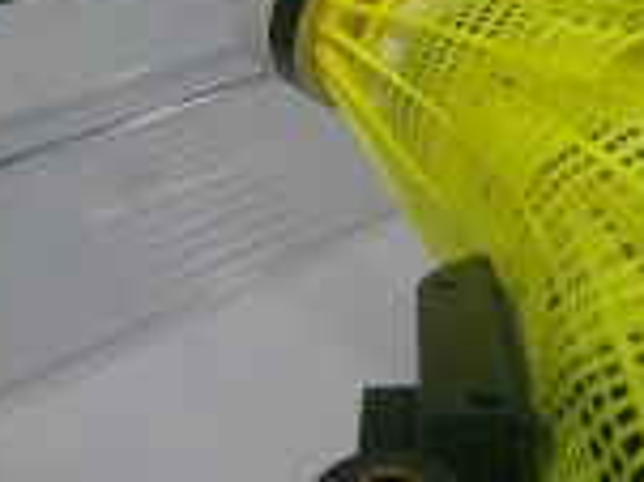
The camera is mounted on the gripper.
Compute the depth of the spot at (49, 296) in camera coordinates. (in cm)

31.8

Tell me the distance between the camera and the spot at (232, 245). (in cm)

33.3

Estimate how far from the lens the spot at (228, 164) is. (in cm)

29.4

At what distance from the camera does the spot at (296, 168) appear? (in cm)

31.3

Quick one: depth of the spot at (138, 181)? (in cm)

27.2

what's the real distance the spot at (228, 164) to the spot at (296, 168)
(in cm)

2.8

